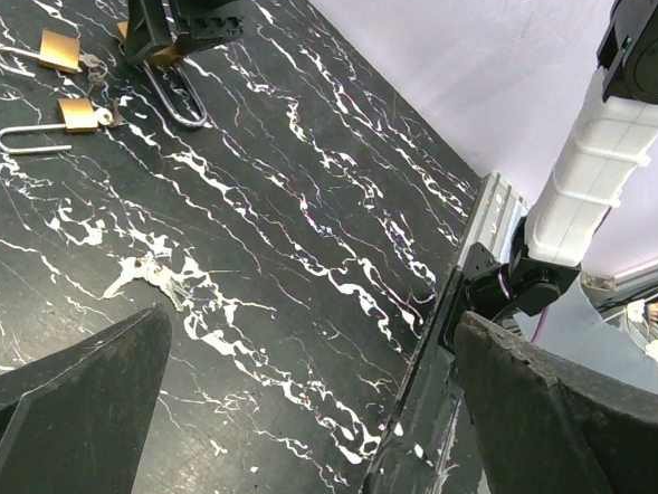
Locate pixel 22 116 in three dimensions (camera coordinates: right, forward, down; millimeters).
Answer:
(-255, 393, -108)

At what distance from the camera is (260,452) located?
1.266 feet

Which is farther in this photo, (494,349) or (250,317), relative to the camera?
(250,317)

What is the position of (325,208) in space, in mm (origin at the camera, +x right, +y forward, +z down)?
(-4, 555, -44)

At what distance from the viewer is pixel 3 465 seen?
0.069m

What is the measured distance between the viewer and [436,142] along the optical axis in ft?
2.527

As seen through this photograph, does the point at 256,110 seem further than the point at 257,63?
No

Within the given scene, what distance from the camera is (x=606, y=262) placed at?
84.6 centimetres

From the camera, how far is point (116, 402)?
0.354 feet

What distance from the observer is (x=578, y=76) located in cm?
69.0

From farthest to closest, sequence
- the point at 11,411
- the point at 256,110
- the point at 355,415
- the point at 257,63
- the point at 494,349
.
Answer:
1. the point at 257,63
2. the point at 256,110
3. the point at 355,415
4. the point at 494,349
5. the point at 11,411

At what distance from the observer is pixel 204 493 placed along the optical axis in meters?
0.347

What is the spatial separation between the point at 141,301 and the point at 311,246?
0.193 m

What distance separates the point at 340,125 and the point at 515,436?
577 millimetres

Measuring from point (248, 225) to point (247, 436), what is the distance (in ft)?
0.655

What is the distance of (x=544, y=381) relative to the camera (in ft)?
0.295

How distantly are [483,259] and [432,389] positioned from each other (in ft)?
0.754

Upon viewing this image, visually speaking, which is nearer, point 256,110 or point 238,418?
point 238,418

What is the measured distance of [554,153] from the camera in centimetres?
77.4

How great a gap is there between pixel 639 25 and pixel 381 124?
388mm

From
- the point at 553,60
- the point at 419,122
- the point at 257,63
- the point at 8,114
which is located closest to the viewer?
the point at 8,114

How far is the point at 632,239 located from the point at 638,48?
552 mm

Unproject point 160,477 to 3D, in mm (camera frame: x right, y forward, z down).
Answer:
(-120, 334, 164)
